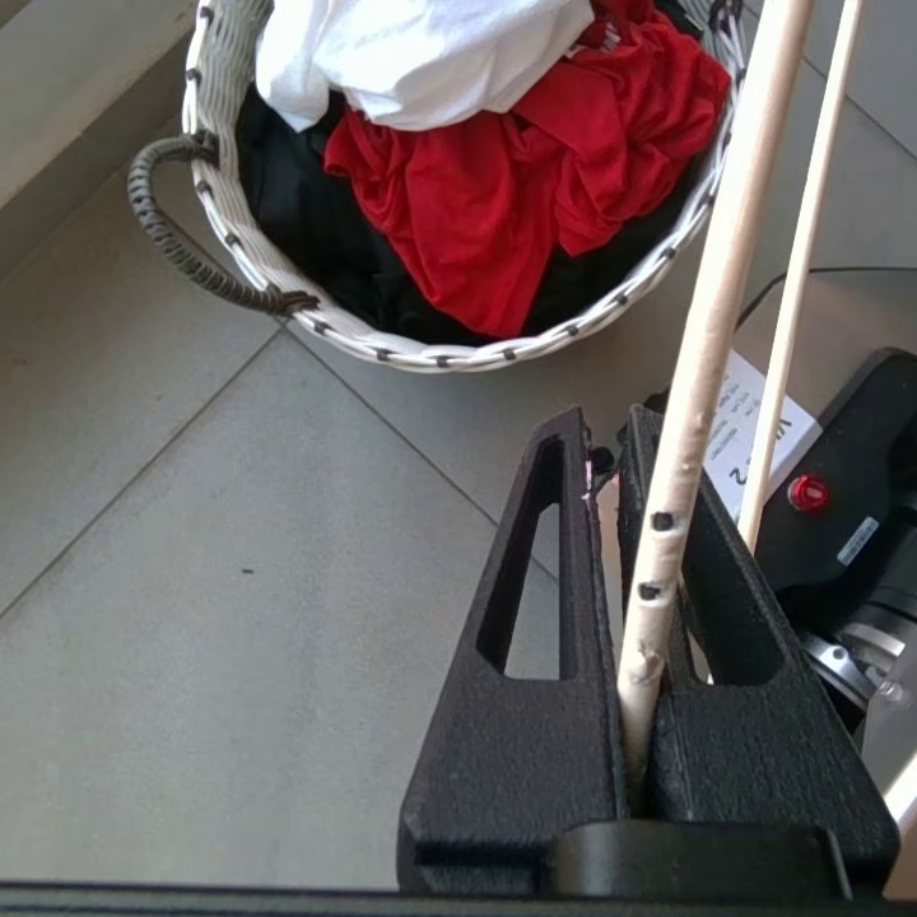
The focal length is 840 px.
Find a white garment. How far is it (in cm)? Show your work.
Pixel: (431, 61)
Edge pixels: (256, 65), (550, 65)
Apparent span = 550 - 256 = 294 px
True span ~ 17.2 cm
Distance from the camera = focal length * true span / apparent span = 840 * 17.2 / 294 = 49.1 cm
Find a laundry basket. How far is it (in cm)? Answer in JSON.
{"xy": [278, 291], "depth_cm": 52.1}
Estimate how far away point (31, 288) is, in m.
0.83
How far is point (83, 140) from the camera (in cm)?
78.1
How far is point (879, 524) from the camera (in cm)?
61.5
